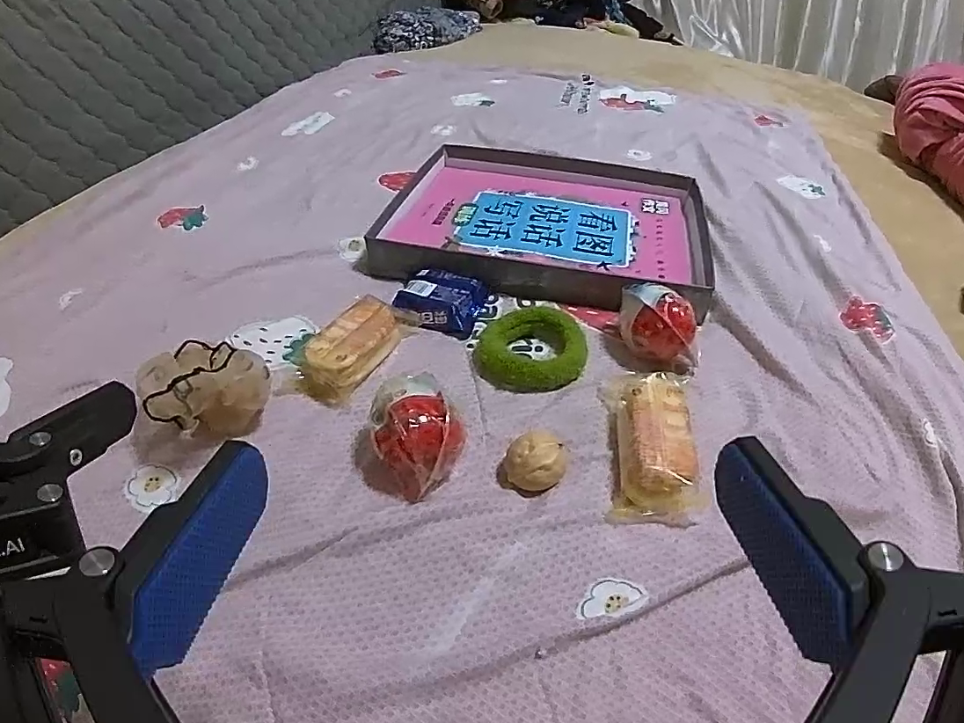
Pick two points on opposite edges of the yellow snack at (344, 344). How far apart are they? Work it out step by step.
True size ≈ 4.4 cm
Edges: (326, 326), (371, 371)
Size in the image = √((371 - 326)² + (371 - 326)²) = 64 px
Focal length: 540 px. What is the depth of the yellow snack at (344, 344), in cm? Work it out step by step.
Distance from the camera = focal length × true size / size in the image = 540 × 4.4 / 64 = 37.1 cm
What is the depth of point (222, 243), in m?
0.48
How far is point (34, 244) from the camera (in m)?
0.45
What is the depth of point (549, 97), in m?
0.88
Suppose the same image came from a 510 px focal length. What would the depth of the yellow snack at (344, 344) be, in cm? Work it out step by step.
Distance from the camera = focal length × true size / size in the image = 510 × 4.4 / 64 = 35.1 cm
